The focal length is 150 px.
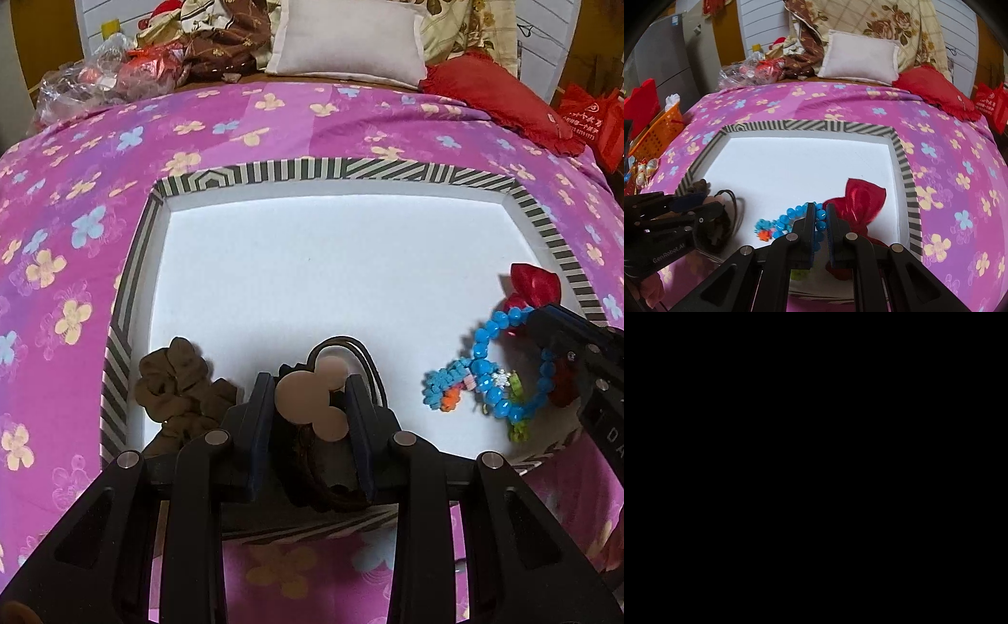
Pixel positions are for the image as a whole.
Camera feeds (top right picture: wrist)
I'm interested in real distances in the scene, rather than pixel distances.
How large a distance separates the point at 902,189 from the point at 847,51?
2.549 feet

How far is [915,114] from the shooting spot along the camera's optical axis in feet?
1.036

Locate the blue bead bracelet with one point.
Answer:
(792, 219)

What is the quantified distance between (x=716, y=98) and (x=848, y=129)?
72.4cm

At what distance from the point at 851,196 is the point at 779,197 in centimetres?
9.1

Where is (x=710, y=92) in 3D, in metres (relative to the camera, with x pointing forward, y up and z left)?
(1.172, 0.870, 1.196)

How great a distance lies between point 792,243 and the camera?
0.222 feet

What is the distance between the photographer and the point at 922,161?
208mm

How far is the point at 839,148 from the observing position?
0.232 m

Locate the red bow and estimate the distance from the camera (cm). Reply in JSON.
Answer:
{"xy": [860, 201], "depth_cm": 14.4}

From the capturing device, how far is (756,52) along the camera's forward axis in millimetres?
677

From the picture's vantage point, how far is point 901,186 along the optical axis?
0.163 m

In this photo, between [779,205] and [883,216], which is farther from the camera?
[779,205]

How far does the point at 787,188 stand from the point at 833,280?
0.126 meters

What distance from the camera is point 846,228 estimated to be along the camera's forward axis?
0.085m

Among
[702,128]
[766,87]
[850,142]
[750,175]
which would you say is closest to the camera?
[750,175]

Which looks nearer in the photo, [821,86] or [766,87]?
[821,86]

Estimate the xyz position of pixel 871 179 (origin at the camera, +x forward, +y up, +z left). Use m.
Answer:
(0.191, -0.012, -0.074)

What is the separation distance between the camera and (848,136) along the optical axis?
23.7 centimetres
